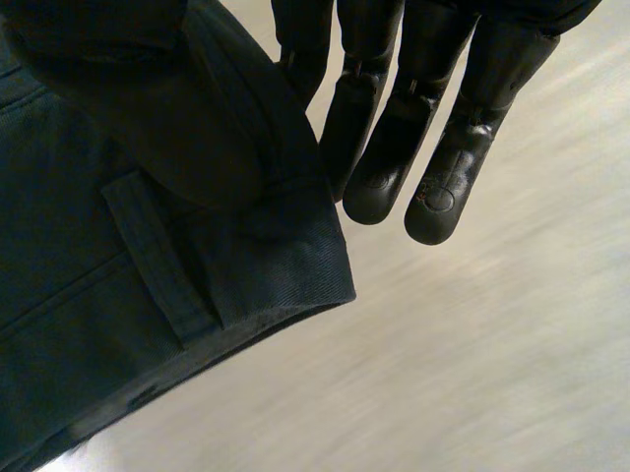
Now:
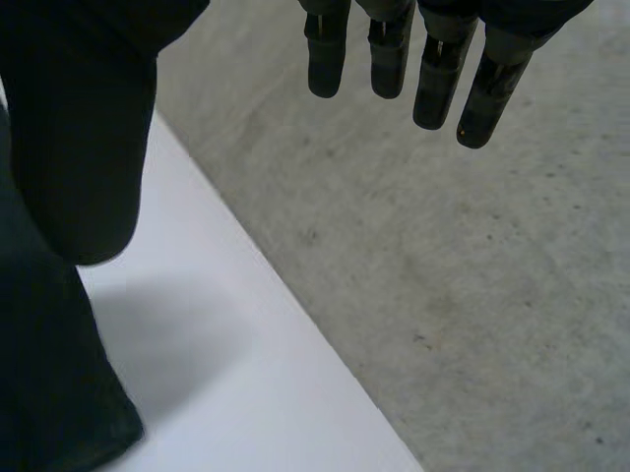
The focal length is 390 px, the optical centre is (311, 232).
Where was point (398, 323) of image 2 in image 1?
out of view
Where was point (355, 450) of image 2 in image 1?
out of view
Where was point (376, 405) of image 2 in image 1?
out of view
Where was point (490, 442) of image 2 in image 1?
out of view
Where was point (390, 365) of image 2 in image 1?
out of view
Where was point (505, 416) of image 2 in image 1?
out of view
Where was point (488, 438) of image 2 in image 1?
out of view
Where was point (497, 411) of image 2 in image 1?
out of view
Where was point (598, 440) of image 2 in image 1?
out of view
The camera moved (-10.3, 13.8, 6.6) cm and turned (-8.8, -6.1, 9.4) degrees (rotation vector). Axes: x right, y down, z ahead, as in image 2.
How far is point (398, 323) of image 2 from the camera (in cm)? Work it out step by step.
In image 1: out of view, so can't triangulate
Estimated depth ≈ 53.9 cm
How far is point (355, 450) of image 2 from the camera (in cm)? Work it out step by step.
In image 1: out of view, so can't triangulate
Estimated depth ≈ 39.7 cm
